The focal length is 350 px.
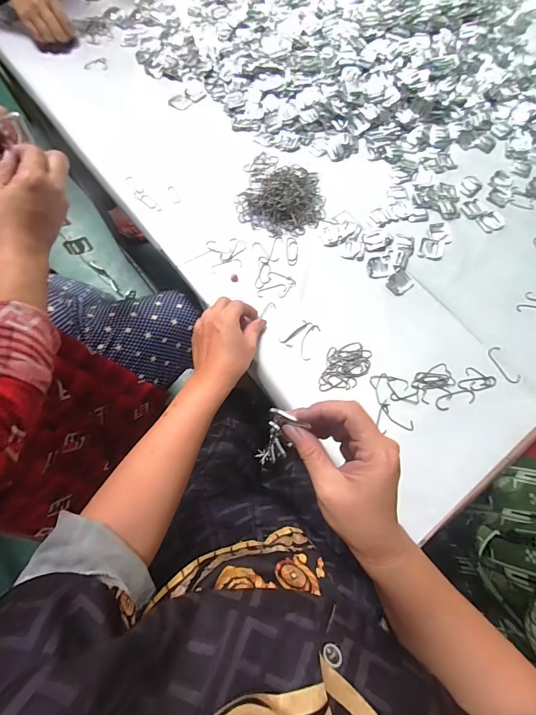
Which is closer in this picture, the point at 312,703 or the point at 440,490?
the point at 312,703

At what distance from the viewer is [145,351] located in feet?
1.79

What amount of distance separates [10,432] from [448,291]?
540 mm

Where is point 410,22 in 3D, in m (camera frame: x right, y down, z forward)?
(0.253, -0.594, 0.621)

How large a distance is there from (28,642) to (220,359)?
263 mm

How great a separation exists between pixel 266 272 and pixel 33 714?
0.46 metres

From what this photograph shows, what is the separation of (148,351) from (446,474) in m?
0.45

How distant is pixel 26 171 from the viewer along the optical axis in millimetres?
343

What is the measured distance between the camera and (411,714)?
0.21 metres

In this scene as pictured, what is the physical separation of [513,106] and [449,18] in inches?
8.39

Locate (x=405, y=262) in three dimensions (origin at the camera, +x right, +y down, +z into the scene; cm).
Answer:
(20.0, -13.7, 50.8)

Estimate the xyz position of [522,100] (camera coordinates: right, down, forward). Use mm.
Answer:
(450, -454, 617)

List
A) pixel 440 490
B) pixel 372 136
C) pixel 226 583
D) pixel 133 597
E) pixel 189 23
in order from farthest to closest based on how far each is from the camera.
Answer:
pixel 189 23 > pixel 372 136 > pixel 440 490 > pixel 226 583 > pixel 133 597

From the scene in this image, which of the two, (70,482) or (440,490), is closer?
(440,490)

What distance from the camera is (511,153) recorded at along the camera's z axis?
1.931 ft

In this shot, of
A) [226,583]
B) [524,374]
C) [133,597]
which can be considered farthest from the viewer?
[524,374]

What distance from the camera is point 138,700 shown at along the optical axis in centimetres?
18.0

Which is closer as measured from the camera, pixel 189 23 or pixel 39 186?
pixel 39 186

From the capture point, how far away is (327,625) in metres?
0.25

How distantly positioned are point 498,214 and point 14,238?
25.36 inches

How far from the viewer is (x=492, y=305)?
49.0 cm

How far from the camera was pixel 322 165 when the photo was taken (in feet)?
1.89

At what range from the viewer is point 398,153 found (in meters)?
0.58
